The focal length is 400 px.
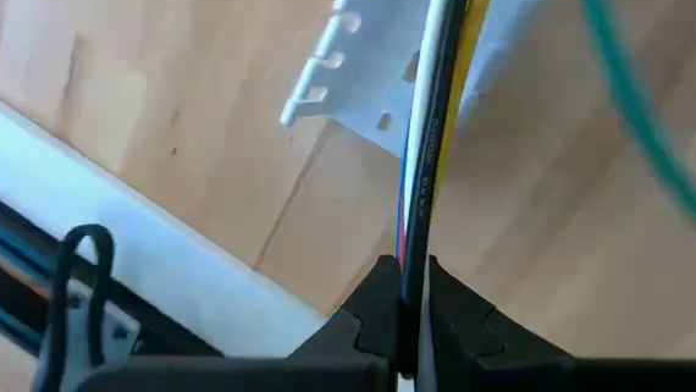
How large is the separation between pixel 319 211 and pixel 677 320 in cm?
15.9

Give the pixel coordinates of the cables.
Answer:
(425, 141)

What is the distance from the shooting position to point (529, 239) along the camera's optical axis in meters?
0.163

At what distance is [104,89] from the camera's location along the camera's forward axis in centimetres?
20.3

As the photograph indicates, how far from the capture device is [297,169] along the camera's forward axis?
0.184 meters

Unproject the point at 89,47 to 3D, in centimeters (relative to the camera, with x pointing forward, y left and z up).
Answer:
(19.9, 12.6, 7.3)

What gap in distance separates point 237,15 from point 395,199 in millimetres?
105

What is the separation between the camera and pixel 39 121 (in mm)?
221

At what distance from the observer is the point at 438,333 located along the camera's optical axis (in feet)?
0.233

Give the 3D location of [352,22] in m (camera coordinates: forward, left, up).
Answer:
(0.160, -0.002, 0.070)

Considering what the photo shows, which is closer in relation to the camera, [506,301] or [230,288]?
[506,301]

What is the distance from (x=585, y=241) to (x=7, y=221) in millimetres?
305

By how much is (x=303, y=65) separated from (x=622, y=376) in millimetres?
161

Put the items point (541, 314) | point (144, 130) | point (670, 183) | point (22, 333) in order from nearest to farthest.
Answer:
point (670, 183), point (541, 314), point (144, 130), point (22, 333)

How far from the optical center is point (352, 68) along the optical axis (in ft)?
0.542

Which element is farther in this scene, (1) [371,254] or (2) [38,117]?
(2) [38,117]

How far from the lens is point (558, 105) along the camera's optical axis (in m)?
0.147

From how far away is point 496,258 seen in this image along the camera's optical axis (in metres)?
0.169
